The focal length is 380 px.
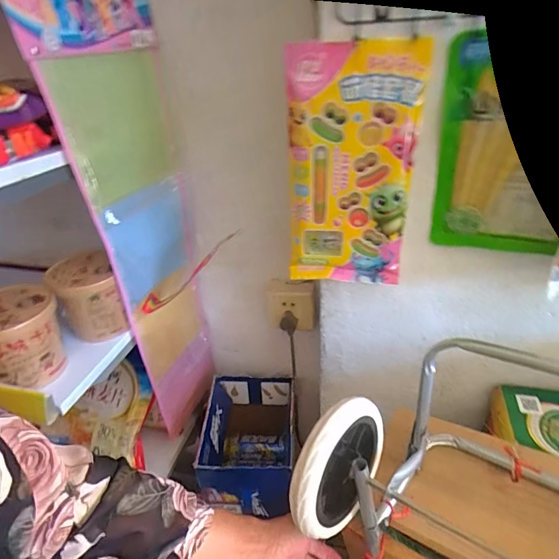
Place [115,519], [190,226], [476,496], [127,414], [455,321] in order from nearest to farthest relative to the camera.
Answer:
1. [115,519]
2. [476,496]
3. [455,321]
4. [190,226]
5. [127,414]

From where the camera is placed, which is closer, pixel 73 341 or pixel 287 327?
pixel 73 341

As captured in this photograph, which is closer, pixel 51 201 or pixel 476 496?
pixel 476 496

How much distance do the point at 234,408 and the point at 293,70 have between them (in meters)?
0.729

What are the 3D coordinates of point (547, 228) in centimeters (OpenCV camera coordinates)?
(30.6, -5.9, 43.9)

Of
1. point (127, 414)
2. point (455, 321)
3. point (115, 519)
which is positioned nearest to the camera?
point (115, 519)

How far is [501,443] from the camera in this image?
20.31 inches

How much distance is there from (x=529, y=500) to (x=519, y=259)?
294mm

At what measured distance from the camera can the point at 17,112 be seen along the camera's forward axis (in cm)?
43.6

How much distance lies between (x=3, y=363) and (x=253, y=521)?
36.5cm

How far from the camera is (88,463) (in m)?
0.293

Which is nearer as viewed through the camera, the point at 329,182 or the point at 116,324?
the point at 329,182

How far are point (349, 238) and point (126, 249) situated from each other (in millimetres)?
349

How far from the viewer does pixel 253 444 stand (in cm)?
94.6

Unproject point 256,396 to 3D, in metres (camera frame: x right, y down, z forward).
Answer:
(-0.052, 0.270, 0.885)

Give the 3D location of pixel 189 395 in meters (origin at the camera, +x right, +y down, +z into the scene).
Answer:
(-0.191, 0.247, 0.821)

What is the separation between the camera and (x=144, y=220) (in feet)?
2.036

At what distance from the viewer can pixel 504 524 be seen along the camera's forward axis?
17.35 inches

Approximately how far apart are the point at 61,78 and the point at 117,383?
558mm

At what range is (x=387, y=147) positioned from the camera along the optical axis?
17.23 inches

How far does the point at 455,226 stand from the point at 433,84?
0.173 m

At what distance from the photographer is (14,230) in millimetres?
855

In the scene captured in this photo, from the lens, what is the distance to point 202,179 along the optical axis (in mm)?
659
